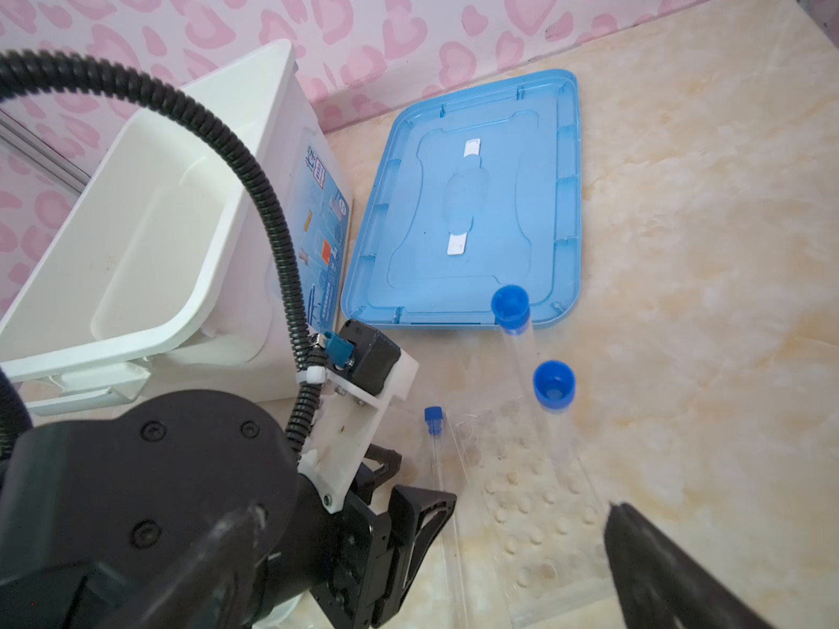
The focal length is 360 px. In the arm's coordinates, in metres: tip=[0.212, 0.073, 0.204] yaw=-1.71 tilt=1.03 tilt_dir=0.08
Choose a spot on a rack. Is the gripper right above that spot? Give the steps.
Rack: pixel (535, 499)
Where the gripper would land: (523, 536)
Offset right in the image ≈ 0.012 m
Offset up in the image ≈ 0.022 m
Image right, in the arm's axes = (cos(yaw), sin(yaw)) = (cos(-1.71), sin(-1.71)) = (-0.139, -0.990)
Image up, in the arm's axes = (-sin(yaw), cos(yaw)) = (0.990, -0.139)
Move = offset right * image right + offset up * image up = 0.012 * (-0.139, -0.990) + 0.022 * (0.990, -0.139) = (0.020, -0.015) m
New position = tip + move = (0.212, 0.073) + (0.020, -0.015) = (0.232, 0.058) m
Length of the move = sqrt(0.020^2 + (-0.015)^2) = 0.025 m
Lined up (within 0.02 m)? 0.025 >= 0.02, so no
